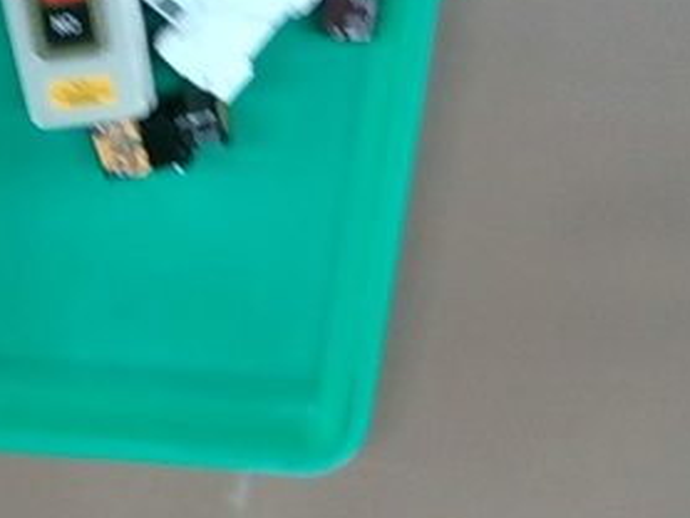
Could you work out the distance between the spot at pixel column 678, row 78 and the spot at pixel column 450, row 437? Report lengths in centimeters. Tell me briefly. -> ~24.3 cm
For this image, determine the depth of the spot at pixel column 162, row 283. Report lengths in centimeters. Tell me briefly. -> 53.5 cm, roughly.
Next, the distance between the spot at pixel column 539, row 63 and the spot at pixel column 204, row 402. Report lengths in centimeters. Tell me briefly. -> ~26.8 cm
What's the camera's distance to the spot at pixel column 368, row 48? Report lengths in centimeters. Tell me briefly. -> Depth: 48.8 cm.
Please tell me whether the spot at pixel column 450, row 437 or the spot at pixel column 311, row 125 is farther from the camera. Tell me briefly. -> The spot at pixel column 450, row 437 is further.
